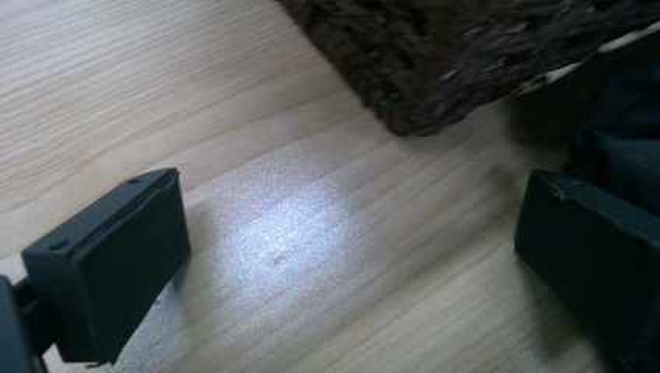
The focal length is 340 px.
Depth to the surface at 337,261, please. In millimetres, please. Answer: approx. 95 mm
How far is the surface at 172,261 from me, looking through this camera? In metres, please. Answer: approx. 0.079 m
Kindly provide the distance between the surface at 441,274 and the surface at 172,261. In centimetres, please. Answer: approx. 7.0 cm
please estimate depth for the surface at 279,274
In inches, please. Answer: approx. 3.7 in
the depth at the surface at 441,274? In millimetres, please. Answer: approx. 94 mm
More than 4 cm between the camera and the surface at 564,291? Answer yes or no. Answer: yes
